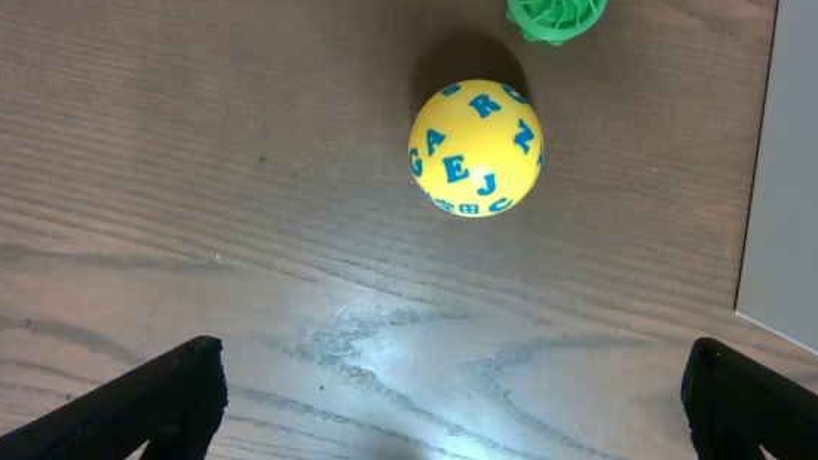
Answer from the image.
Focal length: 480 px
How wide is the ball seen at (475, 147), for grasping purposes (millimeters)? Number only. 60
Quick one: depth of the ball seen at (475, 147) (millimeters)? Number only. 208
